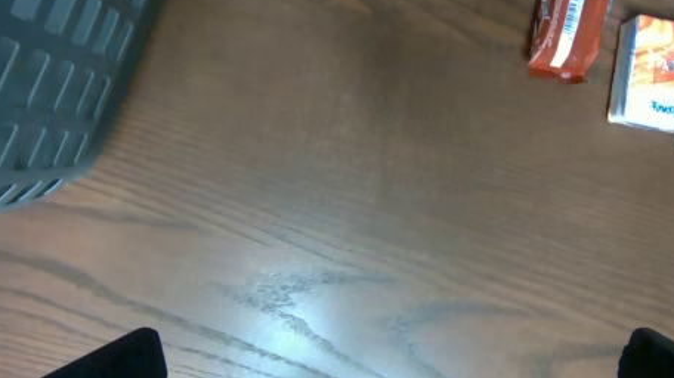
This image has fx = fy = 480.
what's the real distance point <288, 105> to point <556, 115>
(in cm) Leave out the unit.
19.6
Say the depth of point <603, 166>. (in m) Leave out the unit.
0.339
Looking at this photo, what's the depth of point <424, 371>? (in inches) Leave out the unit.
13.6
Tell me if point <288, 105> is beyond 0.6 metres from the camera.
No.
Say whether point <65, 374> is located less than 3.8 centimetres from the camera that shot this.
No.
